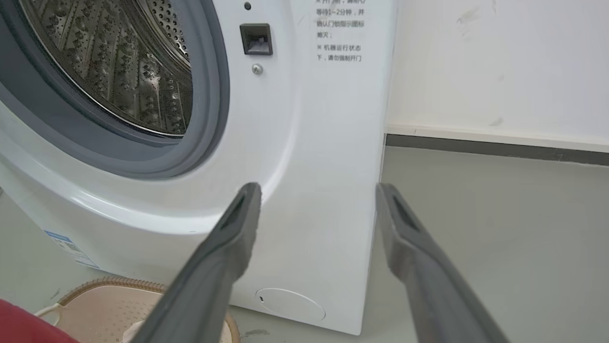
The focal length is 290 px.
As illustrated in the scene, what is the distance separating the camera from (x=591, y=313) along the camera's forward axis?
471 millimetres

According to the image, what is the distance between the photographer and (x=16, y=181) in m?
0.44

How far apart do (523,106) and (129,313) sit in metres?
0.98

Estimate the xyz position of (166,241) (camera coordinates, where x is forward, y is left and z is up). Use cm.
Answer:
(42.3, 20.0, -10.2)

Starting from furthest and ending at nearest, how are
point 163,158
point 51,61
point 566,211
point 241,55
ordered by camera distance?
1. point 566,211
2. point 51,61
3. point 163,158
4. point 241,55

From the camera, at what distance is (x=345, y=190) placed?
265 mm

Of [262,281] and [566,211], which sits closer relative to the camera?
[262,281]

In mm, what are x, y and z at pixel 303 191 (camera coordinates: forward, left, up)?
(280, 1, -19)

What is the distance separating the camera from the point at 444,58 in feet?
2.34

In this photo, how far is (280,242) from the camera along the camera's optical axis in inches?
13.64

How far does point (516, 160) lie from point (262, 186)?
810 mm

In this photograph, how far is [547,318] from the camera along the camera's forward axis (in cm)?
47.7

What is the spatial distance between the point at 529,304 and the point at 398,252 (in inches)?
23.75

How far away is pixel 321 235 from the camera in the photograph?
31.7 centimetres

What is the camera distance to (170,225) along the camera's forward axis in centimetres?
40.5

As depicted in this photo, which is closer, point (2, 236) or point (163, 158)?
point (163, 158)

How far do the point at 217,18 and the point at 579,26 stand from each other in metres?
0.78

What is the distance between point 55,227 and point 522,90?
1.05 metres

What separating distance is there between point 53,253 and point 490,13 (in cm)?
115.9

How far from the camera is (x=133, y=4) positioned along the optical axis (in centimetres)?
63.5

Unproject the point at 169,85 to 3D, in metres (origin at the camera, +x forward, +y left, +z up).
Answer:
(0.648, 0.297, 0.190)

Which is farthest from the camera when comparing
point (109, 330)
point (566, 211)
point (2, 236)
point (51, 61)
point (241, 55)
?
point (2, 236)

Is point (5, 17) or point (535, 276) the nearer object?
point (5, 17)
